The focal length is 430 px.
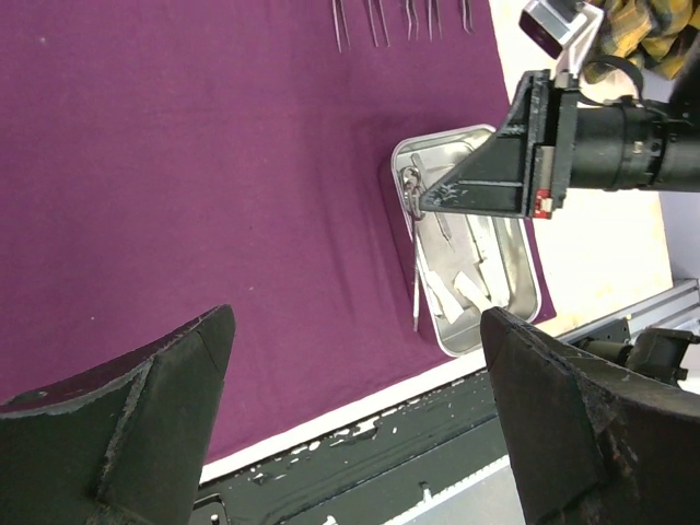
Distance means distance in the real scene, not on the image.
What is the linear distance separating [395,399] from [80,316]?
322 millimetres

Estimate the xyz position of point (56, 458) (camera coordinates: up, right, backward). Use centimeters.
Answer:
(-2.9, -4.5, -6.3)

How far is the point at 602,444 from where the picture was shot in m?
0.076

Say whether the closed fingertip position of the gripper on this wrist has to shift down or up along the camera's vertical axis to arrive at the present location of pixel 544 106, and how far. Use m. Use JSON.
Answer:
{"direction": "up", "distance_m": 0.125}

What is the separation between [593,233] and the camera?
63.3cm

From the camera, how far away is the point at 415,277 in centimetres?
46.1

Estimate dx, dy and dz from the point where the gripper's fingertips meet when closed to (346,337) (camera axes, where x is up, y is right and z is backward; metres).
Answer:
(-0.060, -0.011, -0.306)

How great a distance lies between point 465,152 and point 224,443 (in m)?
0.421

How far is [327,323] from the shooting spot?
44.7 centimetres

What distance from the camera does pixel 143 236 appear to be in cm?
37.5

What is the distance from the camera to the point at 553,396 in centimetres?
9.4

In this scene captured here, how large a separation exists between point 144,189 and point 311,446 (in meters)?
0.297

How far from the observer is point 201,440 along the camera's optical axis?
120mm

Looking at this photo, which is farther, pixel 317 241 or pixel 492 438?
pixel 492 438

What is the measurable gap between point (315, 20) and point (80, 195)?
0.958 ft

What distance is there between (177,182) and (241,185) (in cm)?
5.7

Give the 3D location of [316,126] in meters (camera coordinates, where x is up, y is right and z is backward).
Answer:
(0.143, -0.041, -0.448)

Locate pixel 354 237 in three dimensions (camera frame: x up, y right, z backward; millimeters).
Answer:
(27, -1, -463)

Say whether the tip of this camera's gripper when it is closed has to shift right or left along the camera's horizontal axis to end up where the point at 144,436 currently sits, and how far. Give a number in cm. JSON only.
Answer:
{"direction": "left", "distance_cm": 4.5}

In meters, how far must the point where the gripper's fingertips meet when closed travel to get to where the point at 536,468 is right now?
0.070

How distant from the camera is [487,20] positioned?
55.2cm

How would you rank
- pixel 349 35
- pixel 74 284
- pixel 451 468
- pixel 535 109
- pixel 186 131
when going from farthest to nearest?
pixel 451 468
pixel 349 35
pixel 186 131
pixel 74 284
pixel 535 109

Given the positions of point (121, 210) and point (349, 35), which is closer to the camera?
point (121, 210)

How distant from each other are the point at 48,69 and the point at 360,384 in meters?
0.404

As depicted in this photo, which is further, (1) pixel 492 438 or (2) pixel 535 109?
(1) pixel 492 438

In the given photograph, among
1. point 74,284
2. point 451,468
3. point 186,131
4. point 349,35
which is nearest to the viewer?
point 74,284

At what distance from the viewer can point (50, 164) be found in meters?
0.347
